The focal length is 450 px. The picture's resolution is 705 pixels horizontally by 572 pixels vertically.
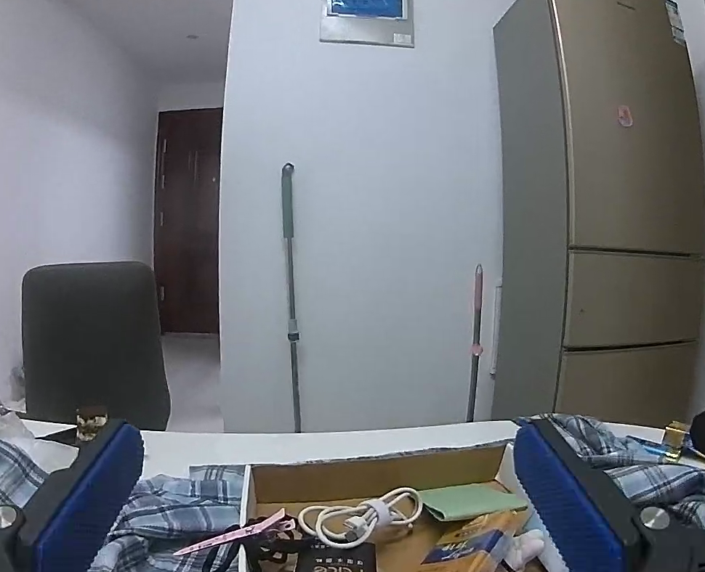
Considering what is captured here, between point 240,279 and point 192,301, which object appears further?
point 192,301

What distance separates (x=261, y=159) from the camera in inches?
55.03

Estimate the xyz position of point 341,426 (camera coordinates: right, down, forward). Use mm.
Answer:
(-34, 487, 1497)

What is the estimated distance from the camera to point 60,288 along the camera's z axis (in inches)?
34.06

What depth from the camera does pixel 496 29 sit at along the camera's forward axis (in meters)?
1.358

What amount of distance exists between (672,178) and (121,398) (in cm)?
159.4

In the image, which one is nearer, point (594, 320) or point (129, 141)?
point (594, 320)

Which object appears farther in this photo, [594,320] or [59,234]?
[59,234]

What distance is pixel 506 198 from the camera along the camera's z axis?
1421 millimetres

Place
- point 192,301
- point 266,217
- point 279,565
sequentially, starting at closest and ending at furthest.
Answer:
point 279,565, point 266,217, point 192,301

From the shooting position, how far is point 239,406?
1.463 metres

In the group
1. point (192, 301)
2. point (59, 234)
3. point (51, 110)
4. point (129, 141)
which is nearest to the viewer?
point (51, 110)

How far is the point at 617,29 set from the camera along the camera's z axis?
92.5 cm

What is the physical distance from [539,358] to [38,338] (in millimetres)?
1304

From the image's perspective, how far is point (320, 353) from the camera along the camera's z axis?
4.816 ft

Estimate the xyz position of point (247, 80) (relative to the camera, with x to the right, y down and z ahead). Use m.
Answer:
(-0.347, -0.697, 1.365)

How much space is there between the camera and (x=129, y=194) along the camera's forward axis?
3305 millimetres

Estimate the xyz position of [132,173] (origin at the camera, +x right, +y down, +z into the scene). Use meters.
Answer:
(-1.828, -0.949, 3.335)

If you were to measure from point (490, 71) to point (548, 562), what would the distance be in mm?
1554

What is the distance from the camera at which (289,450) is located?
0.470m

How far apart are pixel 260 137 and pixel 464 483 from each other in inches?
50.40

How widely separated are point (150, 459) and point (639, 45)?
1445 mm

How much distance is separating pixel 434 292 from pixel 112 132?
2766 millimetres
